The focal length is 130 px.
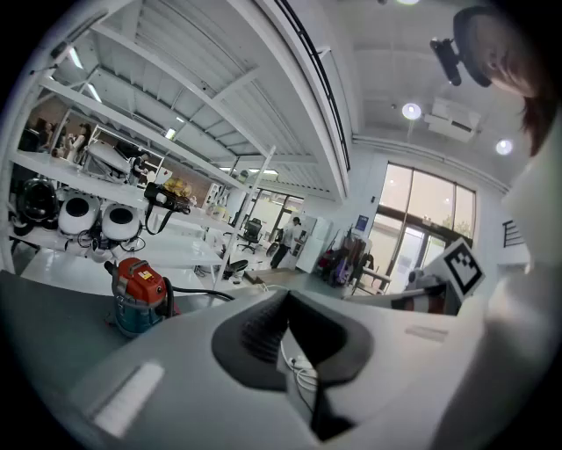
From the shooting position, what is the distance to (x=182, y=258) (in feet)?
3.106

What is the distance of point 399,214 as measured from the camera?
3.309 m

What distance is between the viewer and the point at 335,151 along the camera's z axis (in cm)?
226.4

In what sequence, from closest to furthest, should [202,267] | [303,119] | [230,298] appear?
[230,298] < [303,119] < [202,267]

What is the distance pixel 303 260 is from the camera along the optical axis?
3.809 meters

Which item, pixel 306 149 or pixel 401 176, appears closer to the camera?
pixel 306 149

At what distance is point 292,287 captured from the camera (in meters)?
2.253

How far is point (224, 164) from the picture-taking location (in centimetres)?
493.6

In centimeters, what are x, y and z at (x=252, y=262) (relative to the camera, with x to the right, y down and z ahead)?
(-90.5, 103.6, 359.0)

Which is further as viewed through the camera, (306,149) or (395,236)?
(395,236)

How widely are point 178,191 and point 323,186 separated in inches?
159.35

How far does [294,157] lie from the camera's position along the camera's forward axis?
2883mm

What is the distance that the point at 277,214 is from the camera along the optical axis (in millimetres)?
5528

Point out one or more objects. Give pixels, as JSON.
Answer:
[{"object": "canister", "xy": [140, 294]}]

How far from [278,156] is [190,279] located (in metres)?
3.182

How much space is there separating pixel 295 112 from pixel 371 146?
3859 millimetres

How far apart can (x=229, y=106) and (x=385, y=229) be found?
16.275 ft

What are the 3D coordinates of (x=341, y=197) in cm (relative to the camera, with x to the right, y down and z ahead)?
(161.4, -80.9, 358.3)
